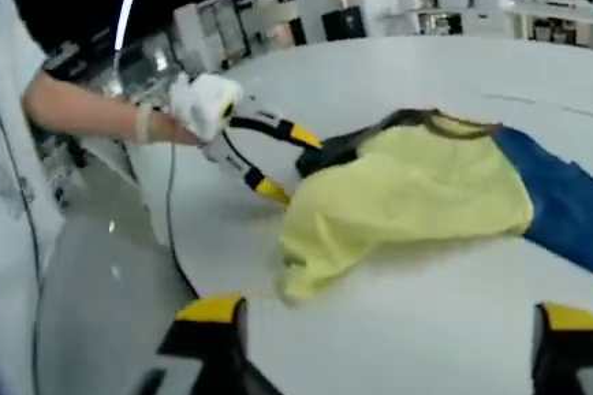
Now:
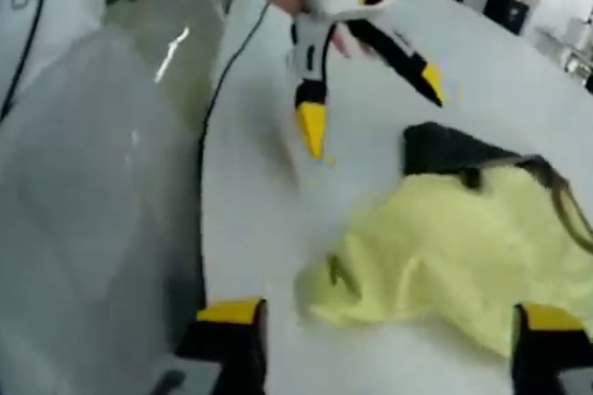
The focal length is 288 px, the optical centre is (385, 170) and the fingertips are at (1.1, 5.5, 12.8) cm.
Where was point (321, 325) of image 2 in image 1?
[305, 301]
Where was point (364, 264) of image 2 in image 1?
[300, 246]
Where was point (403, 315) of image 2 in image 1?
[349, 259]
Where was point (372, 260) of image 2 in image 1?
[305, 241]
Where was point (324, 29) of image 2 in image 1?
[222, 141]
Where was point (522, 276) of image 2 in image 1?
[422, 186]
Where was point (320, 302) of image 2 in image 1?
[287, 284]
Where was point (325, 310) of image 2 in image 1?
[295, 288]
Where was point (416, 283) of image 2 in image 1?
[336, 233]
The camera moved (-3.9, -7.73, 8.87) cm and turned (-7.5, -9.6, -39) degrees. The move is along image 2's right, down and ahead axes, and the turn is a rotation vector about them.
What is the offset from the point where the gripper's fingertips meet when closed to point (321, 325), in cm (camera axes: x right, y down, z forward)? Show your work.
In image 1: (305, 301)
Lens distortion: too large to triangulate
Estimated depth ≈ 17.5 cm
Right of the camera ≈ -4.4 cm
Down from the camera ≈ 10.8 cm
Offset = (right, down, depth) - fingertips = (-4.4, 10.8, 17.5) - (1.1, 5.5, 12.8) = (-5.5, 5.3, 4.7) cm
Between the fingers? no
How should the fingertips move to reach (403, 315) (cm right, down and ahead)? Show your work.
In image 1: (349, 259)
Lens distortion: too large to triangulate
Estimated depth ≈ 18.1 cm
Right of the camera ≈ 1.2 cm
Down from the camera ≈ 10.0 cm
Offset = (right, down, depth) - fingertips = (1.2, 10.0, 18.1) - (1.1, 5.5, 12.8) = (0.1, 4.5, 5.3) cm
Between the fingers? no
